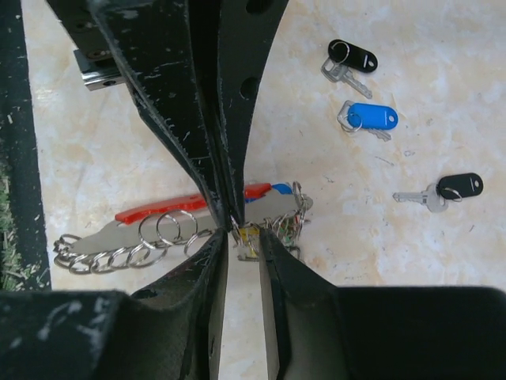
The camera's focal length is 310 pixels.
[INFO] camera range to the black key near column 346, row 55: 269 mm
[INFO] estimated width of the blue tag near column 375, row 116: 21 mm
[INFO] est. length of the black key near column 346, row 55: 49 mm
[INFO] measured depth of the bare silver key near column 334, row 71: 276 mm
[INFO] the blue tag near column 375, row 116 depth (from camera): 274 mm
